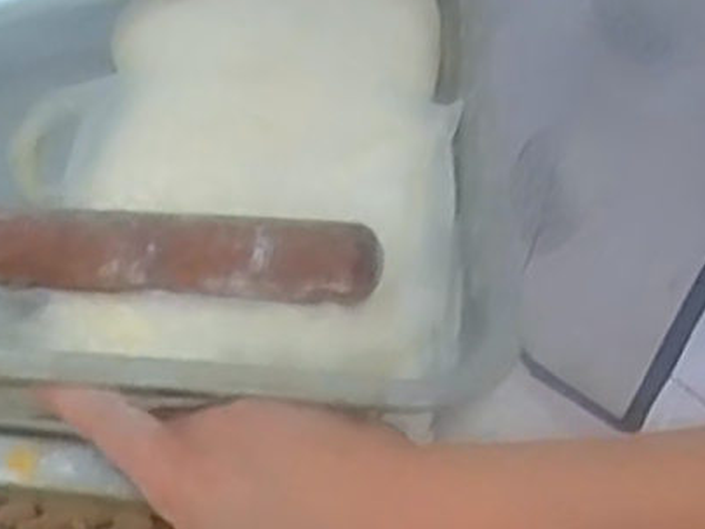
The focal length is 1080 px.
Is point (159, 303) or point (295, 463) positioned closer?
point (295, 463)

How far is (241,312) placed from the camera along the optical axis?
0.431 meters

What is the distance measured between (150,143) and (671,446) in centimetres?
27.6

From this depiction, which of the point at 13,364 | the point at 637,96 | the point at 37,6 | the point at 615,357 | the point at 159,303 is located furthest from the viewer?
the point at 615,357

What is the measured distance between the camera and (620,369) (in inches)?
42.20

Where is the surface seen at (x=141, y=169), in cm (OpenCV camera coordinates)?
(-9.8, -4.4, 49.3)

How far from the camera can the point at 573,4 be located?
0.959 metres

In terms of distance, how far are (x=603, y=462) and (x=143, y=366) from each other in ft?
0.538

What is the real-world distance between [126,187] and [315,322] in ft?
0.396

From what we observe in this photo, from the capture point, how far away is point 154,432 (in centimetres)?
37.7

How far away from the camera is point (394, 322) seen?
0.436 metres

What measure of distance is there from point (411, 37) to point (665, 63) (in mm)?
390

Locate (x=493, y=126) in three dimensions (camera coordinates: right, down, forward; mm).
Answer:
(131, -130, 1020)

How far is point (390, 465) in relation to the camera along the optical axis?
36.7cm

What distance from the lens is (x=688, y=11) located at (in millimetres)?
881

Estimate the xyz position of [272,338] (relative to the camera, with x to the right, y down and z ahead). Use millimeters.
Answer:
(-32, 29, 420)

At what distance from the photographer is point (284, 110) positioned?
1.719 ft

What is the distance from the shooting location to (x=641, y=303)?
3.341 feet

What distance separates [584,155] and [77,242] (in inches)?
25.17

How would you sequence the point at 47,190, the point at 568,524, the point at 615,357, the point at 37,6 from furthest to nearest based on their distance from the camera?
the point at 615,357, the point at 37,6, the point at 47,190, the point at 568,524

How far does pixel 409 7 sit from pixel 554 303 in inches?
19.53

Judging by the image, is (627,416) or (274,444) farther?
(627,416)

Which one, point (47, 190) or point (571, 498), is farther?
point (47, 190)
